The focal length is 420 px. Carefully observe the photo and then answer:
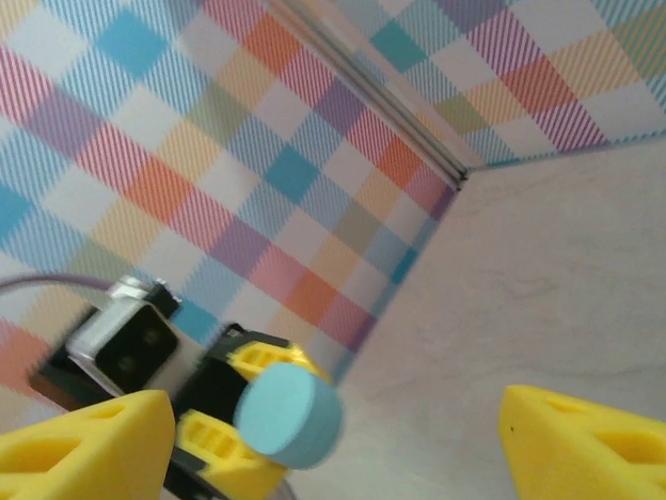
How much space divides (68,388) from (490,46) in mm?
676

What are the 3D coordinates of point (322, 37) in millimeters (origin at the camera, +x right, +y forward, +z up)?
(-20, 814, 412)

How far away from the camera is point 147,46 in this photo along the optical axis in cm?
71.5

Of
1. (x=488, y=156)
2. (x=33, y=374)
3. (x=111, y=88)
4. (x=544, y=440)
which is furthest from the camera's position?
(x=488, y=156)

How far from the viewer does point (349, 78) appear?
0.86 m

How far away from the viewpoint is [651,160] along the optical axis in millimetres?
553

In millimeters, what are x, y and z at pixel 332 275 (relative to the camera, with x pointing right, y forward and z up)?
(-1, 864, -52)

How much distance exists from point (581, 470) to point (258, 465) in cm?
15.5

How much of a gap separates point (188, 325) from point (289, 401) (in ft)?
2.06

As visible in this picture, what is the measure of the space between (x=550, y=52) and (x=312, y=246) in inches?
19.95

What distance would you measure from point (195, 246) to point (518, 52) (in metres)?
0.61

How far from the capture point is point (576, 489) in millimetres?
65

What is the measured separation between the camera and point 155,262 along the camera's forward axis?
0.73 metres

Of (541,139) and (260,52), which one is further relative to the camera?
(260,52)

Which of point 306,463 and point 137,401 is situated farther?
point 306,463

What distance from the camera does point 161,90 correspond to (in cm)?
72.5

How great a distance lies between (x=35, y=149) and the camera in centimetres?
65.6

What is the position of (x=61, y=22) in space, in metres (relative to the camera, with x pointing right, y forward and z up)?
(-0.439, 0.666, 0.366)

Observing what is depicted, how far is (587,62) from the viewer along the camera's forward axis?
562mm

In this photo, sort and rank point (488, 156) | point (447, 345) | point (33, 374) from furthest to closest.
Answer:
1. point (488, 156)
2. point (447, 345)
3. point (33, 374)

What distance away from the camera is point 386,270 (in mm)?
917

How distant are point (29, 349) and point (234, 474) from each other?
25.76 inches

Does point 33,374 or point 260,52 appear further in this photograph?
point 260,52
